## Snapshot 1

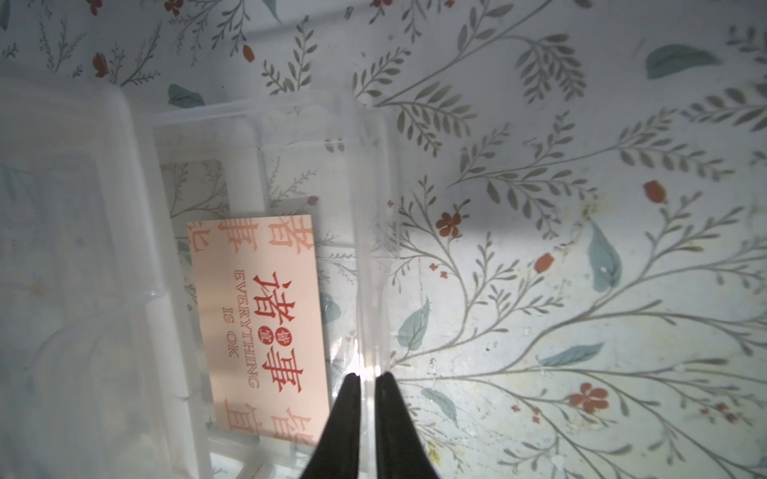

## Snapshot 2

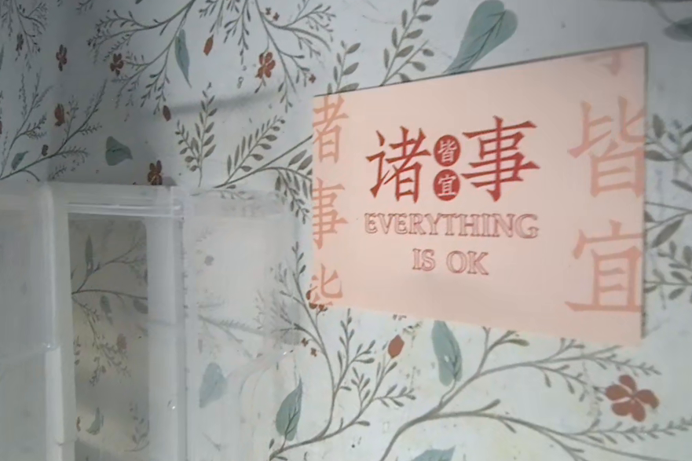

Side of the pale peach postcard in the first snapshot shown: left.
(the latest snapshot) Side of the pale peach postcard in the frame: right.
